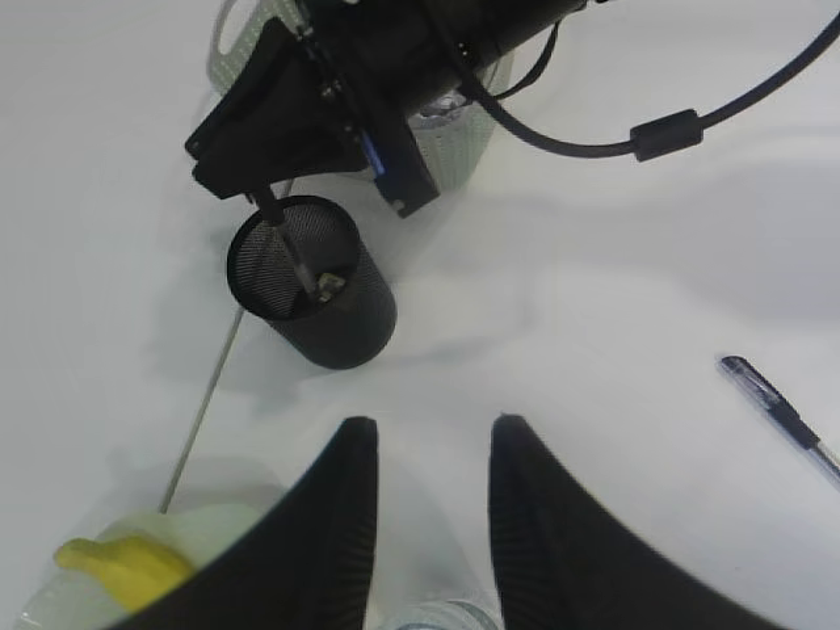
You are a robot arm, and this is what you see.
In which direction and by how much should the end effector translate sideways to align with the yellow banana?
16.2 cm left
if the hand moves 10 cm straight ahead, does it still fall short of the yellow banana
yes
How far above or below the gripper's pointing line is the yellow banana in the wrist camera image?
20.5 cm down
